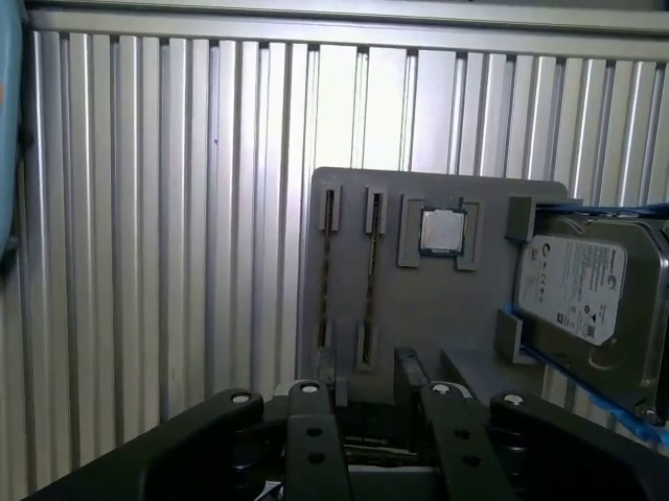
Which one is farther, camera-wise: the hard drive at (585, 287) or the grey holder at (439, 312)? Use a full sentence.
Comparing the hard drive at (585, 287) with the grey holder at (439, 312), the object at greater depth is the grey holder.

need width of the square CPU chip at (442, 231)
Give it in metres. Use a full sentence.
A gripper closing on the square CPU chip at (442, 231) needs an opening of about 0.032 m.

